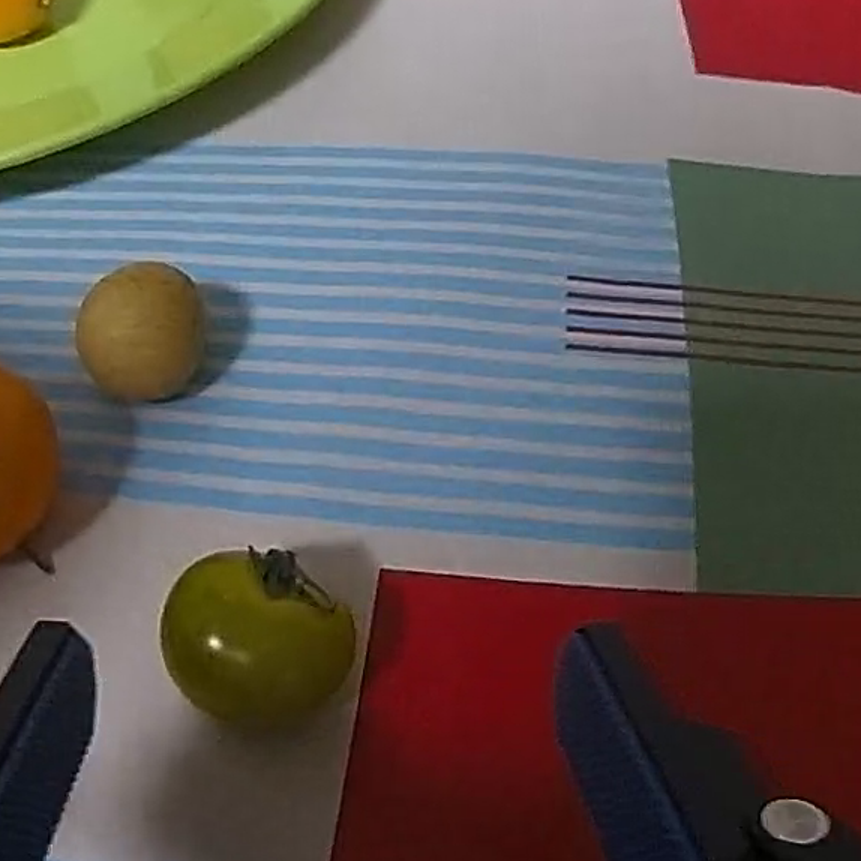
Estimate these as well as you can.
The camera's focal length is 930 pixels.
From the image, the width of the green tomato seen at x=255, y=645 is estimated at 2.8 cm.
